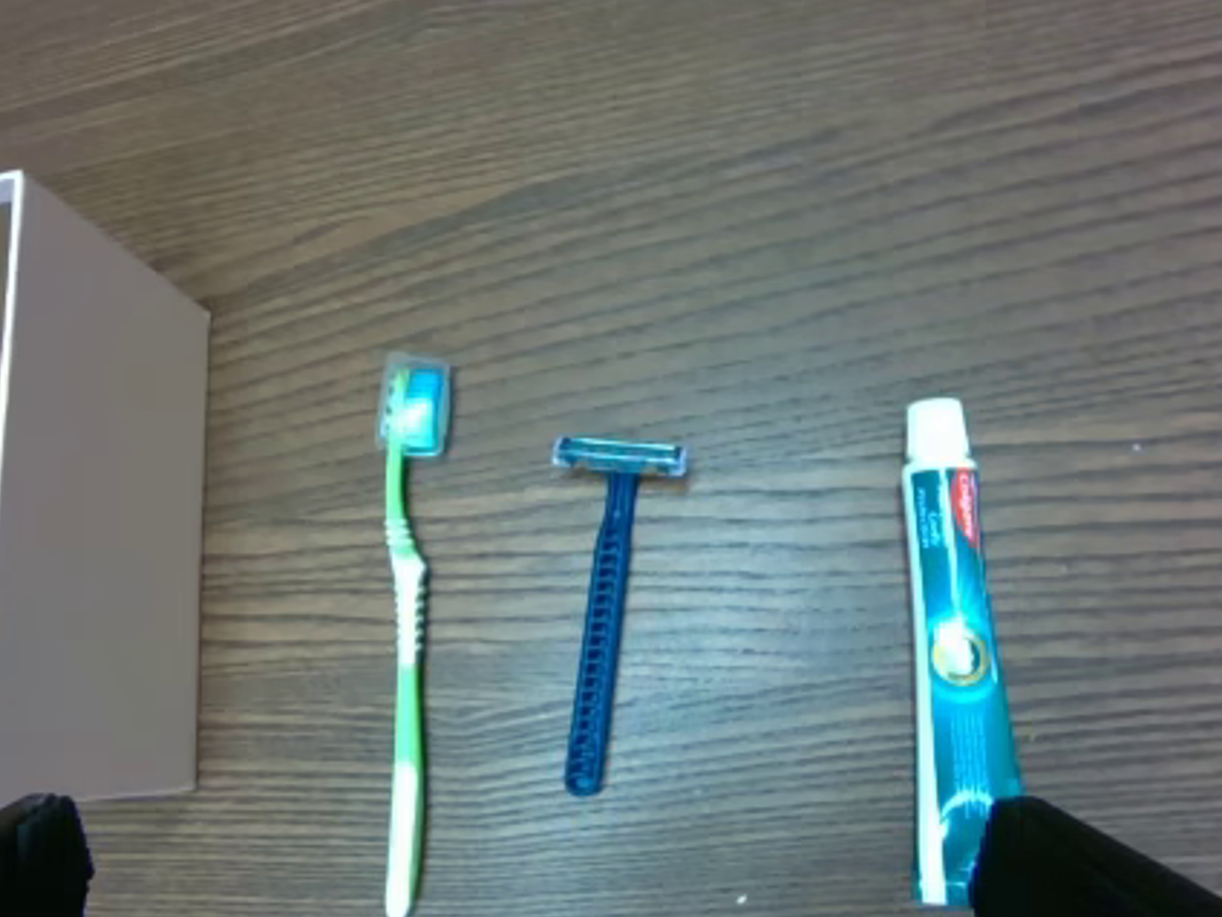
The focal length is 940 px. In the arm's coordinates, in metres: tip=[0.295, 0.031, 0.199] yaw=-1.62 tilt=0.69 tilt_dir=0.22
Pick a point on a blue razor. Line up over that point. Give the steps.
Blue razor: at (629, 459)
Going straight down, the gripper lands at: (664, 773)
Error right in the image ≈ -0.008 m
Error up in the image ≈ 0.099 m
Image right, in the arm's axes = (cos(yaw), sin(yaw)) = (cos(-1.62), sin(-1.62)) = (-0.049, -0.999)
Image up, in the arm's axes = (-sin(yaw), cos(yaw)) = (0.999, -0.049)
Move = error right × image right + error up × image up = -0.008 × (-0.049, -0.999) + 0.099 × (0.999, -0.049) = (0.099, 0.003) m
Target = tip + move = (0.295, 0.031) + (0.099, 0.003) = (0.394, 0.034) m
Distance to move = √(0.099² + 0.003²) = 0.099 m
Lined up to begin with (within 0.02 m)? 0.099 ≥ 0.02, so no
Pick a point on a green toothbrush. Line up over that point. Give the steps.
Green toothbrush: at (413, 425)
Going straight down, the gripper lands at: (664, 773)
Error right in the image ≈ -0.083 m
Error up in the image ≈ 0.118 m
Image right, in the arm's axes = (cos(yaw), sin(yaw)) = (cos(-1.62), sin(-1.62)) = (-0.049, -0.999)
Image up, in the arm's axes = (-sin(yaw), cos(yaw)) = (0.999, -0.049)
Move = error right × image right + error up × image up = -0.083 × (-0.049, -0.999) + 0.118 × (0.999, -0.049) = (0.122, 0.077) m
Target = tip + move = (0.295, 0.031) + (0.122, 0.077) = (0.417, 0.108) m
Distance to move = √(0.122² + 0.077²) = 0.144 m
Lined up to begin with (within 0.02 m)? 0.144 ≥ 0.02, so no
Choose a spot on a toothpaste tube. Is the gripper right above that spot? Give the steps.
Toothpaste tube: at (969, 777)
Going straight down, the gripper lands at: (664, 773)
Error right in the image ≈ 0.085 m
Error up in the image ≈ 0.000 m
Image right, in the arm's axes = (cos(yaw), sin(yaw)) = (cos(-1.62), sin(-1.62)) = (-0.049, -0.999)
Image up, in the arm's axes = (-sin(yaw), cos(yaw)) = (0.999, -0.049)
Move = error right × image right + error up × image up = 0.085 × (-0.049, -0.999) + 0.000 × (0.999, -0.049) = (-0.004, -0.085) m
Target = tip + move = (0.295, 0.031) + (-0.004, -0.085) = (0.291, -0.054) m
Distance to move = √((-0.004)² + (-0.085)²) = 0.085 m
Lined up (within 0.02 m)? 0.085 ≥ 0.02, so no
